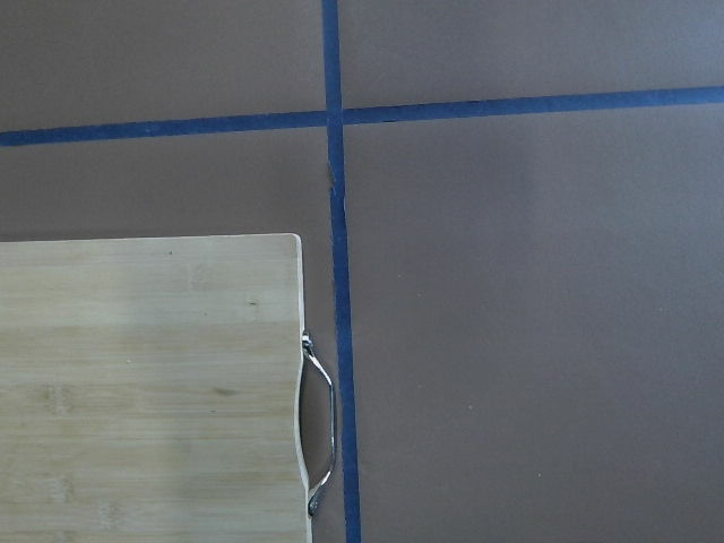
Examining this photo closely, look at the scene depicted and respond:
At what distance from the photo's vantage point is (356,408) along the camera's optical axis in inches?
13.48

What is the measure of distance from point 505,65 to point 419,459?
0.262m

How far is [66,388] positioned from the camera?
337mm

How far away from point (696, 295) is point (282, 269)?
265 millimetres

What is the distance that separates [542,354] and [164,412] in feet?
0.806

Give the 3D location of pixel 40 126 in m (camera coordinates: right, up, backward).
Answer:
(-0.216, 0.096, -0.349)

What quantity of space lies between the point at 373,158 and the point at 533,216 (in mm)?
109

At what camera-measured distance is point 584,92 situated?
1.098 ft

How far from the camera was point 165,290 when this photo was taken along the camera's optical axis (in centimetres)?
33.5

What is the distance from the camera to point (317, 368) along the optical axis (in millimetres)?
341

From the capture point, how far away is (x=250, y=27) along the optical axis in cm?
34.3

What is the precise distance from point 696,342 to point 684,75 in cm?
17.1

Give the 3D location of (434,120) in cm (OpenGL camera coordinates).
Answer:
(4.6, 9.7, -33.9)

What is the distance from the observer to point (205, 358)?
0.334m

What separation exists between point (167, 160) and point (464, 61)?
0.669 feet

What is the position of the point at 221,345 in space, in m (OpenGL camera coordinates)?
(-0.091, -0.048, -0.334)

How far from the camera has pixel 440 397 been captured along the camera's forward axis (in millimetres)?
341

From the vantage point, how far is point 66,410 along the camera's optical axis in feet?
1.106
